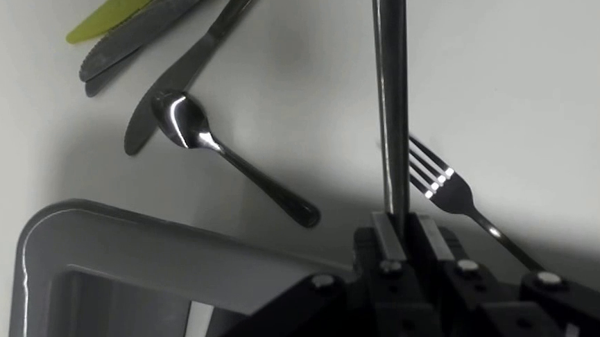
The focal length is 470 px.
How much distance separates the camera from the spot at pixel 381,234? Reply in plain English.
=> Somewhere near 15.1 cm.
Let me check the distance from the slim silver fork at 391,81 to the spot at pixel 595,146. Reply in plain English.
=> I get 20.1 cm.
Which is nearer in depth, the slim silver fork at 391,81 or the spot at pixel 573,222? Reply in plain English.
=> The slim silver fork at 391,81, I think.
depth of the spot at pixel 250,146
Reply in plain English.
=> Depth: 32.3 cm.
Checking: how far is the spot at pixel 510,78 from my camera right now? Reply in plain English.
=> It's about 30.0 cm away.
Which one is farther, camera-wise: the spot at pixel 595,146 or the spot at pixel 438,247? Reply in plain English.
=> That's the spot at pixel 595,146.
how far away is the spot at pixel 126,113 from the camera in this shot
Reply in plain English.
=> It's about 32.8 cm away.
